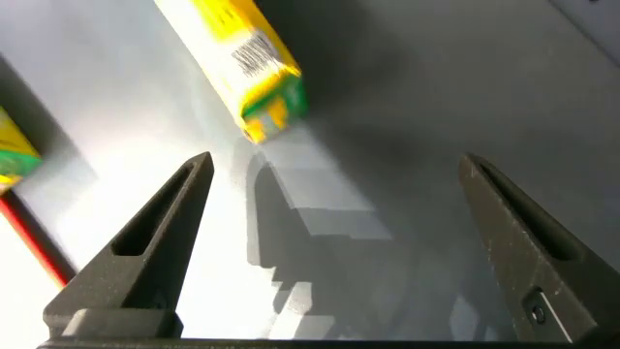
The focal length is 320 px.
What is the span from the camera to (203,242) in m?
0.16

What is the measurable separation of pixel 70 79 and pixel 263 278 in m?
0.15

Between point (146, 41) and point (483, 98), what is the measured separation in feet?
0.61

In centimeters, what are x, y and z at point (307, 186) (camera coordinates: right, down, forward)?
(0.0, 0.7, 16.1)

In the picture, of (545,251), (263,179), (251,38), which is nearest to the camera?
(545,251)

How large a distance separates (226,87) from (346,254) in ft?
0.31

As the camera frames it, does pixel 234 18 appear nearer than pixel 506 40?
Yes

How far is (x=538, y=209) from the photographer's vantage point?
89mm

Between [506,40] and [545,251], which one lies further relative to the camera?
[506,40]

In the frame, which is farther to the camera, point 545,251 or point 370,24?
point 370,24

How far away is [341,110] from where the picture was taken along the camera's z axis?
0.17 metres

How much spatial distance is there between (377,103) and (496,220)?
9.1cm

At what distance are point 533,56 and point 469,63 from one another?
0.04 m

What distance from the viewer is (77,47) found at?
177 mm

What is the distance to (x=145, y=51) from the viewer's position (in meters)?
0.18

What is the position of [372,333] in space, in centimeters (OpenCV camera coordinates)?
(3.1, 7.6, 15.1)

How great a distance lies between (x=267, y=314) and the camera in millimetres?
151

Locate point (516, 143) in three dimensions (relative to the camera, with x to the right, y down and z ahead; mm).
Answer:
(112, -15, 170)

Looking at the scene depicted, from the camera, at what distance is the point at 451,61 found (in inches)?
6.84

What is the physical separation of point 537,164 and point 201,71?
187 millimetres

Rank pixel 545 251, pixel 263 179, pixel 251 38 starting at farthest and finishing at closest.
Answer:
pixel 263 179
pixel 251 38
pixel 545 251

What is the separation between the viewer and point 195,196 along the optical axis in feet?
0.35

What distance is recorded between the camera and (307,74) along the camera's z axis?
0.567 feet
